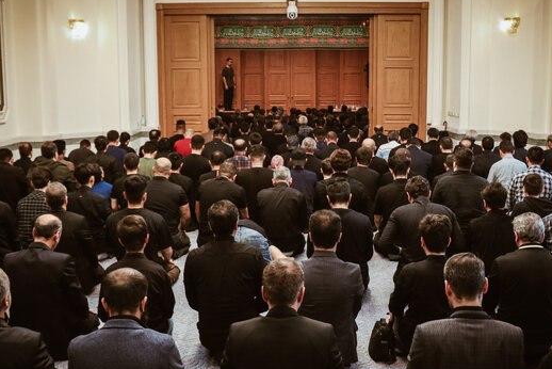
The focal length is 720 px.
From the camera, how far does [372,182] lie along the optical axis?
8.09 metres

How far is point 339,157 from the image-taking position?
23.6 feet

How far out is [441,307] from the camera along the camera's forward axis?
15.0 ft

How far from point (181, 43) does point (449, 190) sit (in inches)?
339

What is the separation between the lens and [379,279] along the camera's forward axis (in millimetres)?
7120

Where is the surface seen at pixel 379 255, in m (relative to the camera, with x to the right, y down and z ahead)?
(1.18, 0.81, 8.13)

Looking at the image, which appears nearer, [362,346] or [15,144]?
[362,346]

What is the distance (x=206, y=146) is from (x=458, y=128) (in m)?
5.37

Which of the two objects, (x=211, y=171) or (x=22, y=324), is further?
(x=211, y=171)

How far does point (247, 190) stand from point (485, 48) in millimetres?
6654

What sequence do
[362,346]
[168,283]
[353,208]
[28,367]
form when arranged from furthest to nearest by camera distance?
[353,208] > [362,346] > [168,283] > [28,367]

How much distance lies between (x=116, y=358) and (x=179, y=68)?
11817 millimetres

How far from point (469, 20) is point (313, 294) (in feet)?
31.6

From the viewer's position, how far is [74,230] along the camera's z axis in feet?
19.4

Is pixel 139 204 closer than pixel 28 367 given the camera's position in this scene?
No

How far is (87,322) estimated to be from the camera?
509 cm

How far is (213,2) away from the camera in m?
14.0

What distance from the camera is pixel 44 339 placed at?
497cm

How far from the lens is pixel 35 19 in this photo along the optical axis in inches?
471

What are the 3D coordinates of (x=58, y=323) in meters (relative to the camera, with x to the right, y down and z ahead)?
(-1.51, 0.96, 4.97)

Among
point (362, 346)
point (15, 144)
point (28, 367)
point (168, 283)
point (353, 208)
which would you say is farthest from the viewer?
point (15, 144)

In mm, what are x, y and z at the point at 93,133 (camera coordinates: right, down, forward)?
(-3305, -914, 13030)

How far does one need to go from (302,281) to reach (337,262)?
1290 mm
